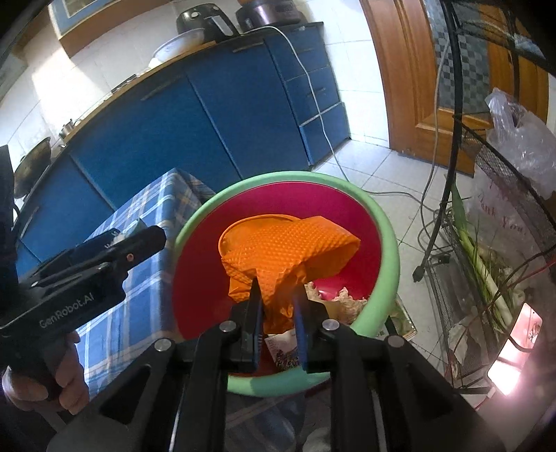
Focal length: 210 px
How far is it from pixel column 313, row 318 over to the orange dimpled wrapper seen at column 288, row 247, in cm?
It's about 4.1 cm.
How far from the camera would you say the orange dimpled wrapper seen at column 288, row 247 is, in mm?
The orange dimpled wrapper seen at column 288, row 247 sits about 111 mm away.
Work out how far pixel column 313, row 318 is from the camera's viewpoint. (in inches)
It's 3.3 in away.
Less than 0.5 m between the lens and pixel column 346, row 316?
yes
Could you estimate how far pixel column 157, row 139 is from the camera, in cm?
I'd say 58.4 cm.
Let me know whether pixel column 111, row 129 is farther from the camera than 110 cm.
no
